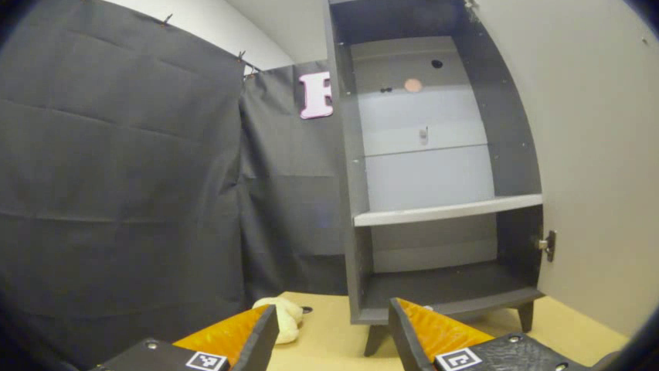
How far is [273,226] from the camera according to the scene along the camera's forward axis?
106.9 centimetres

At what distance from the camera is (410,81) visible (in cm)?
66.8

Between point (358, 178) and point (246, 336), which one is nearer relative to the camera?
point (246, 336)

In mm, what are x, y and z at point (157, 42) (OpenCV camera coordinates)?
(-828, -770, 783)

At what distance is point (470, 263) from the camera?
0.58 meters

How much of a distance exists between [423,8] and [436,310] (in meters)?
0.81

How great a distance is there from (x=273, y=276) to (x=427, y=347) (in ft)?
3.58

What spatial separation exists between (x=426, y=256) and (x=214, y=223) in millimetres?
837

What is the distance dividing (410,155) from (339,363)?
0.62 m

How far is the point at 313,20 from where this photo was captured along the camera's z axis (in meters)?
2.27

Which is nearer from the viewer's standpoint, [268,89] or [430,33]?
[430,33]

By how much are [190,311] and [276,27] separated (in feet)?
10.35

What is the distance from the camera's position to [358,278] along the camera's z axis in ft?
1.33

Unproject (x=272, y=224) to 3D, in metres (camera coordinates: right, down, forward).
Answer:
(-0.255, 0.199, 1.071)

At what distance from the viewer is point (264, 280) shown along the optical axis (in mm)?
1061

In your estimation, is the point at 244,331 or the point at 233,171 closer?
the point at 244,331

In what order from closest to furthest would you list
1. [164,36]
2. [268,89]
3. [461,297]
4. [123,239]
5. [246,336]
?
[246,336], [461,297], [123,239], [164,36], [268,89]

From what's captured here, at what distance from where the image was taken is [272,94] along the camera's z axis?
128.0cm

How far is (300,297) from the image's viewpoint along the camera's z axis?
83.5 centimetres

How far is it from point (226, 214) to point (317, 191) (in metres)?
0.42

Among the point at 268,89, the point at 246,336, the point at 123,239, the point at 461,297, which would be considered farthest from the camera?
the point at 268,89

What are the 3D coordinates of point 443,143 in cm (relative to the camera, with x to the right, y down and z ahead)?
(32.0, -13.1, 62.9)

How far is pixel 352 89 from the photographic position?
0.60 m
